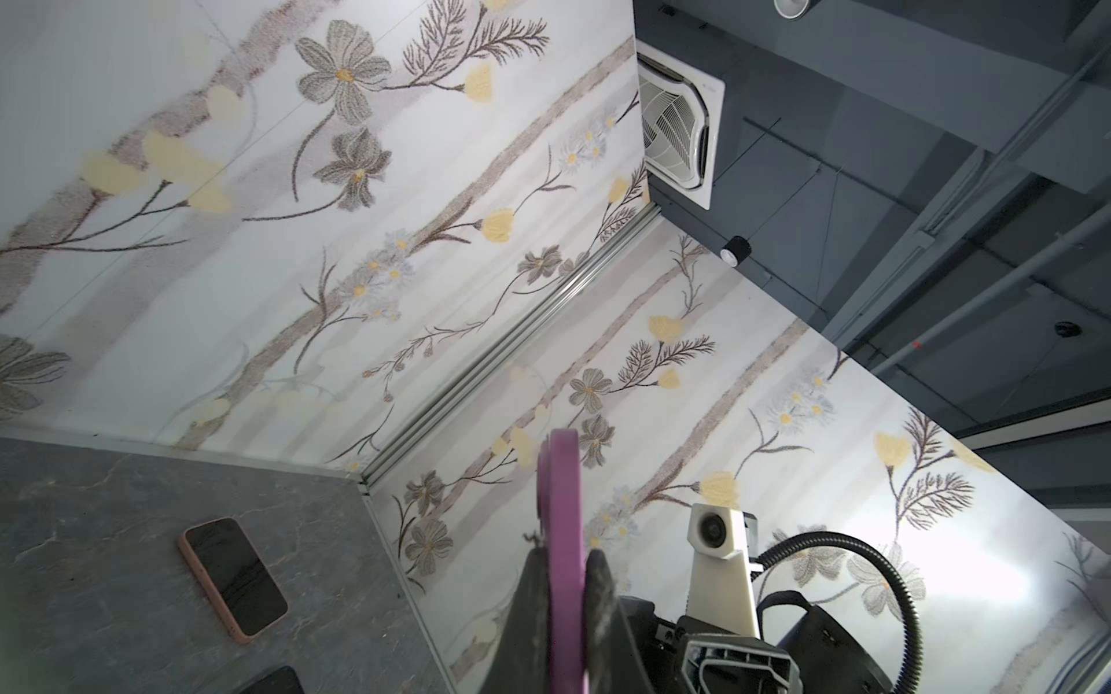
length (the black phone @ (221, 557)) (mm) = 146
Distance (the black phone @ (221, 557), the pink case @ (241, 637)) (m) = 0.096
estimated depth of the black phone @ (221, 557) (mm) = 485
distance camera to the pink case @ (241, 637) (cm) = 44.5
